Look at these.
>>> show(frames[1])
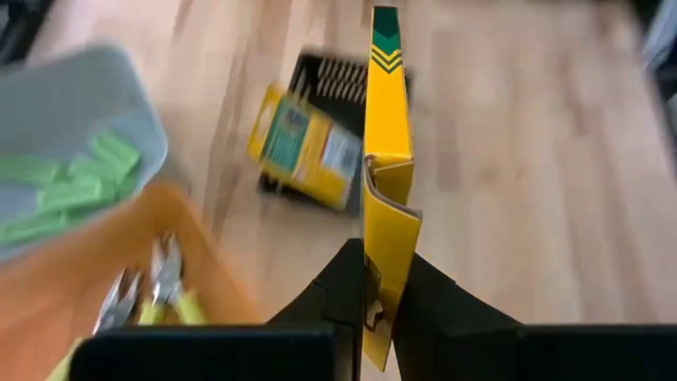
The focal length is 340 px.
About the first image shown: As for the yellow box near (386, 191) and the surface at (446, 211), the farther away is the surface at (446, 211).
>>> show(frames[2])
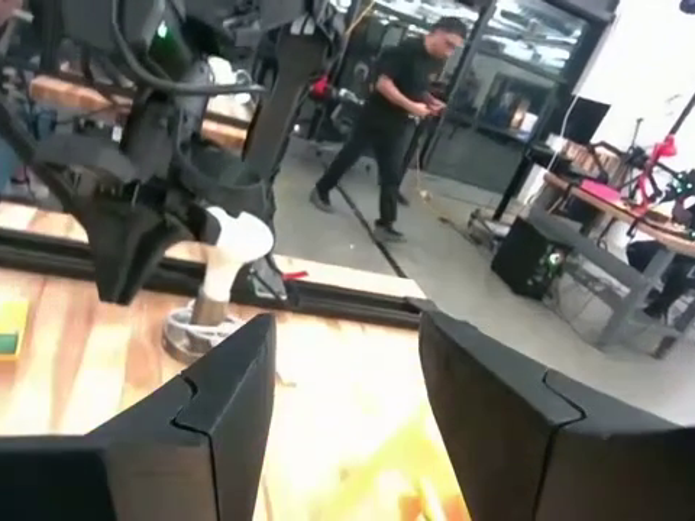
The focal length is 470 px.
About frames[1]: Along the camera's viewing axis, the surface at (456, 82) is 402mm out.
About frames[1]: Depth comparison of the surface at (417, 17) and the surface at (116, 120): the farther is the surface at (417, 17).
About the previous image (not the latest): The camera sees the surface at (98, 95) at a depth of 328mm.
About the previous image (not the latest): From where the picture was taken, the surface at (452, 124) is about 382mm away.
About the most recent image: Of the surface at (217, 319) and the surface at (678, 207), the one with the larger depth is the surface at (678, 207).
